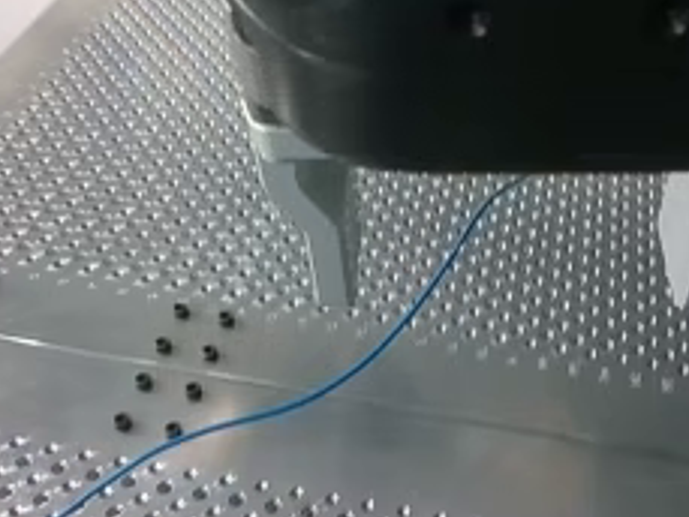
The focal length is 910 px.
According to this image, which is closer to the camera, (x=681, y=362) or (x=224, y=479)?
(x=224, y=479)

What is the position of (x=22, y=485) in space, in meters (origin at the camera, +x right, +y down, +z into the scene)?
(-0.171, 0.122, 0.515)

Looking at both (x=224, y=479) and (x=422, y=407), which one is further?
(x=422, y=407)

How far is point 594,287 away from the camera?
24.74 inches

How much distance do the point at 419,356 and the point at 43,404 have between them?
0.224 metres

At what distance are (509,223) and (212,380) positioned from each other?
9.91 inches

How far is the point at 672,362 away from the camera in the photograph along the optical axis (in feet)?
1.899

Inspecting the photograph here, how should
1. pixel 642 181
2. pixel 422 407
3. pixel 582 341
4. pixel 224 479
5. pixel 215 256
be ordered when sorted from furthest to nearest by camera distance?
pixel 642 181, pixel 215 256, pixel 582 341, pixel 422 407, pixel 224 479

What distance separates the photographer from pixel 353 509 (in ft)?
1.649

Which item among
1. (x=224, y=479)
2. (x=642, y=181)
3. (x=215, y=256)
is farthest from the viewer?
(x=642, y=181)

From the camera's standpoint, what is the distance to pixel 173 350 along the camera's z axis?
585mm

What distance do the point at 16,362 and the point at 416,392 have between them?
24.2 centimetres

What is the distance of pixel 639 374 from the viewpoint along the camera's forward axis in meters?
0.571

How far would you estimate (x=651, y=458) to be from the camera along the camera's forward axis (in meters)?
0.525

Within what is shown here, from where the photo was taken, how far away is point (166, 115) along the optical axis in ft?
2.517

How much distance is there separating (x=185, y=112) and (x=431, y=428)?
368mm

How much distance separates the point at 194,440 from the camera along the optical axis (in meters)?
0.536

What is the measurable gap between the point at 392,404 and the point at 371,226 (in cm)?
16.2

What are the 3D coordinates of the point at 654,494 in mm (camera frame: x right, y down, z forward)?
(176, 135, 507)

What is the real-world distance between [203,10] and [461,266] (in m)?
0.412

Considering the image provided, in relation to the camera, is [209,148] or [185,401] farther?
[209,148]

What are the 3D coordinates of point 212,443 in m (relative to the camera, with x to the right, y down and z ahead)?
(-0.075, 0.106, 0.534)

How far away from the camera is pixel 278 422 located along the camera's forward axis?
54.4 centimetres
